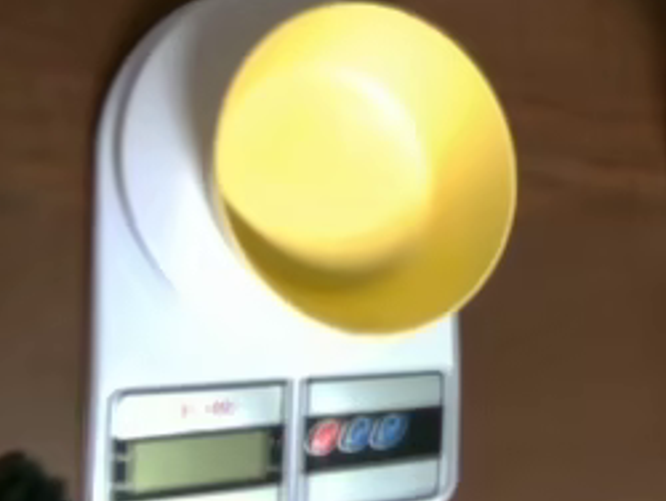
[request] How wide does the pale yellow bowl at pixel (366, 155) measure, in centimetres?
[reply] Approx. 11.4 centimetres.
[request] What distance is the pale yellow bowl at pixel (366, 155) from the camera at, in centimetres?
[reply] Approx. 35.3 centimetres.
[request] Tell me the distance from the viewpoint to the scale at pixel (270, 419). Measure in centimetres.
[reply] Approx. 33.9 centimetres.
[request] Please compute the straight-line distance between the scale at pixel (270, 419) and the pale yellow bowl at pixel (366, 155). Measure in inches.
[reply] Approx. 4.4 inches.
